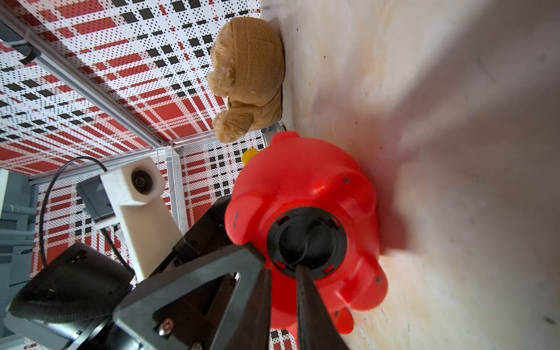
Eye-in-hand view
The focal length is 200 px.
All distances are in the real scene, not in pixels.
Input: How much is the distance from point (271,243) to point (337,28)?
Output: They're about 13.5 cm apart.
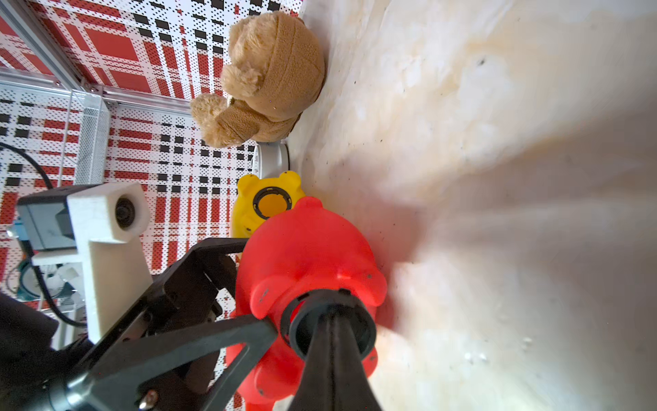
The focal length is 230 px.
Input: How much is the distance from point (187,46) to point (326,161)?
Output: They're about 50.3 cm apart.
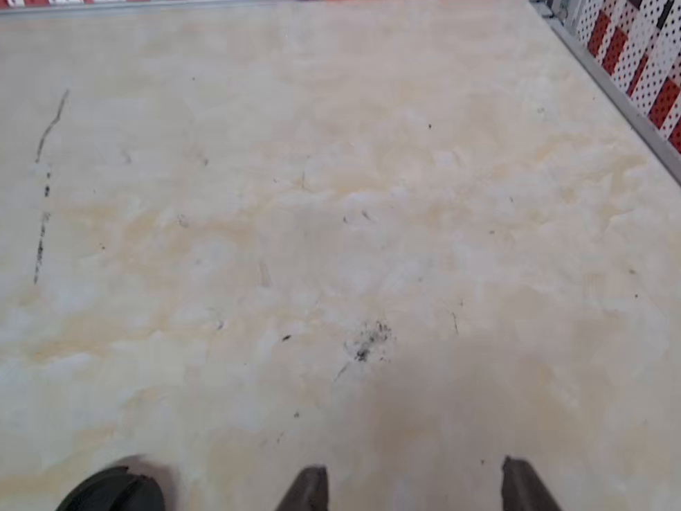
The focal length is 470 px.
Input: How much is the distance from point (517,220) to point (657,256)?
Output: They're about 7.8 cm apart.
